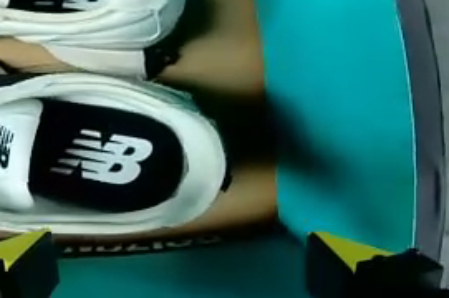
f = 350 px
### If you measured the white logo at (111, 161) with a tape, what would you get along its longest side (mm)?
45 millimetres.

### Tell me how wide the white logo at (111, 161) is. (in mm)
25 millimetres.

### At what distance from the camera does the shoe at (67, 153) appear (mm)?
198 millimetres.

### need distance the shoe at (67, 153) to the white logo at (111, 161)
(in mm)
28 millimetres.

